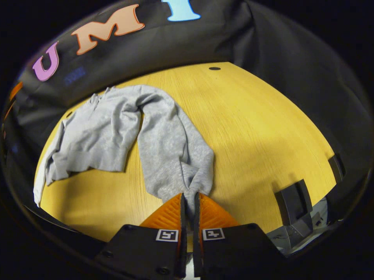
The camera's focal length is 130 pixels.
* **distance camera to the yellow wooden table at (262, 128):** 22.5 centimetres
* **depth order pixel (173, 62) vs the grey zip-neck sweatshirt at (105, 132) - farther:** pixel (173, 62)
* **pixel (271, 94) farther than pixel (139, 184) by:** 13.1 centimetres
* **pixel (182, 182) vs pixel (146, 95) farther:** pixel (146, 95)
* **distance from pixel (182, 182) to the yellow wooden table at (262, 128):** 19.9 centimetres
